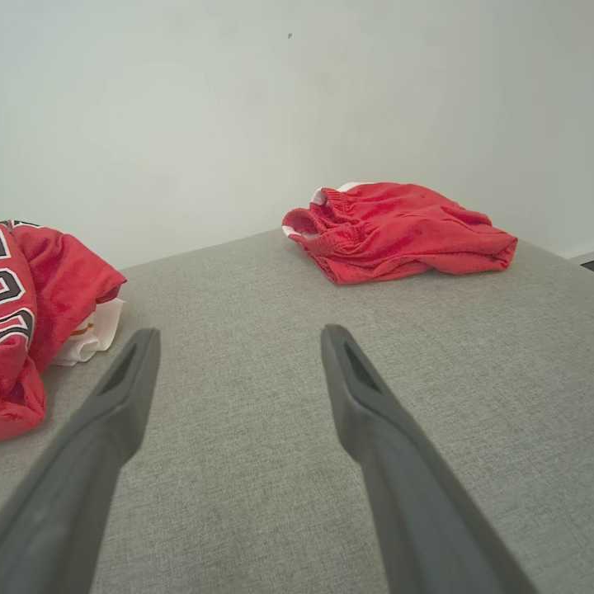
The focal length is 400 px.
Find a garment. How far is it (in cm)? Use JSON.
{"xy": [381, 232], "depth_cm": 31.6}
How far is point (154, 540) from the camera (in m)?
0.183
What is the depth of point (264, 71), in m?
0.548
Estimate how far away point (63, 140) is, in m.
0.539
